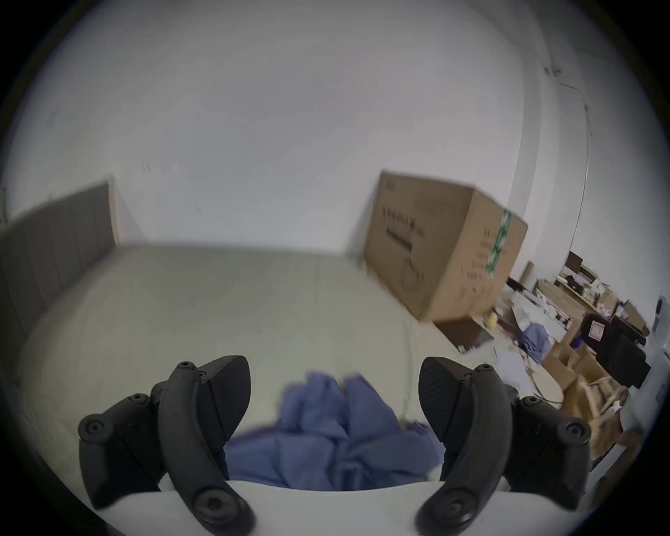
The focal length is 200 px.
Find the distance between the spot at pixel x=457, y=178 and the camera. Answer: roughly 111.3 centimeters
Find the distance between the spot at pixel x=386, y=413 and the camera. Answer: roughly 33.3 centimeters
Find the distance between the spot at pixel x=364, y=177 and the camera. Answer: roughly 97.9 centimeters
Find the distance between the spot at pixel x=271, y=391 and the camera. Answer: roughly 34.4 centimeters
